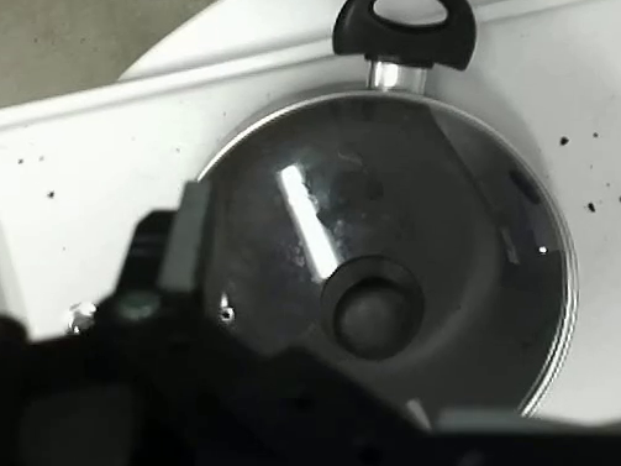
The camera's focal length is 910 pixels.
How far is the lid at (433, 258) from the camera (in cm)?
55.5
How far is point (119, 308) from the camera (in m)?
0.115
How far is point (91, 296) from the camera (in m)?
0.677
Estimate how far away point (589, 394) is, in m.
0.664
